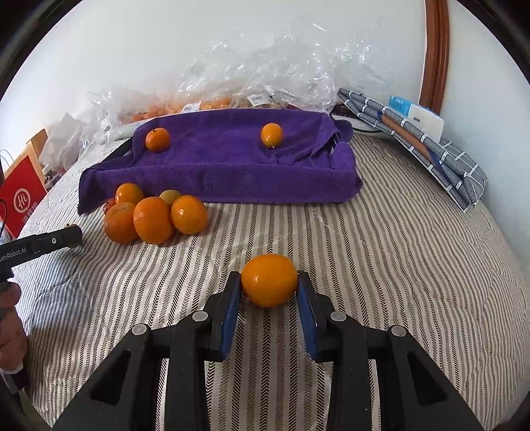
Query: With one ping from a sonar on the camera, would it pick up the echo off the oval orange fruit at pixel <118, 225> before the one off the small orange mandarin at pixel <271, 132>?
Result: yes
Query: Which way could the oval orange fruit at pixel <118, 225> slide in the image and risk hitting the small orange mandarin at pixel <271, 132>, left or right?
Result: right
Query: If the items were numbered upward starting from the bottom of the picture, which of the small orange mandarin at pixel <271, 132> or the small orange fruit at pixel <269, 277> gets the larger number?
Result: the small orange mandarin
